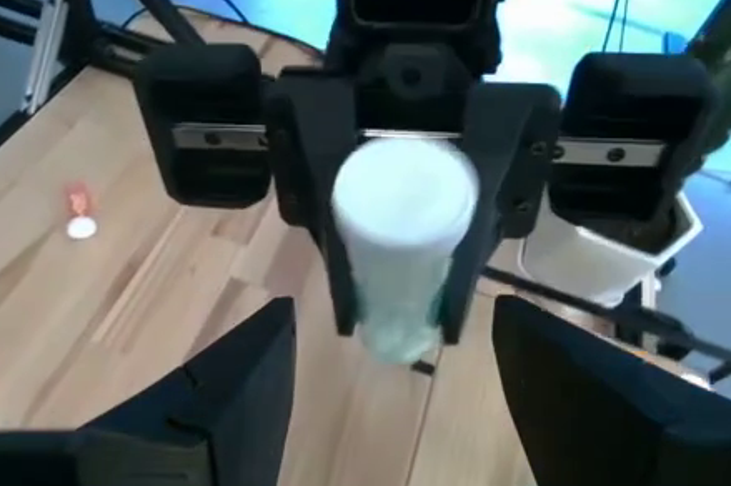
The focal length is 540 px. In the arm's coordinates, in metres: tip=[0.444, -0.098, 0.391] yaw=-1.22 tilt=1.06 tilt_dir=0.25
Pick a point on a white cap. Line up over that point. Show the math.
White cap: at (405, 183)
Spot straight below the gripper: (404, 316)
Offset right in the picture ≈ -0.004 m
Offset up in the picture ≈ 0.014 m
Picture right, in the arm's axes = (cos(yaw), sin(yaw)) = (cos(-1.22), sin(-1.22)) = (0.344, -0.939)
Picture up, in the arm's axes = (-sin(yaw), cos(yaw)) = (0.939, 0.344)
Move = offset right × picture right + offset up × picture up = -0.004 × (0.344, -0.939) + 0.014 × (0.939, 0.344) = (0.012, 0.009) m
New position = tip + move = (0.444, -0.098) + (0.012, 0.009) = (0.456, -0.089) m
Distance to move = √(0.012² + 0.009²) = 0.015 m
Lined up already (within 0.02 m)? 0.015 < 0.02, so yes
